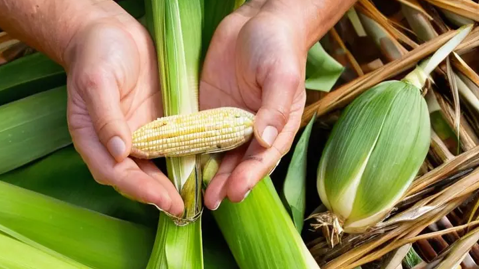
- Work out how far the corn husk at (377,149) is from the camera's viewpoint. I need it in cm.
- 66 cm.
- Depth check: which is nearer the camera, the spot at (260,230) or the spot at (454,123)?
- The spot at (260,230).
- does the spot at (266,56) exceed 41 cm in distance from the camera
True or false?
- True.
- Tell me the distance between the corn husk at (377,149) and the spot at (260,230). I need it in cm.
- 13 cm.
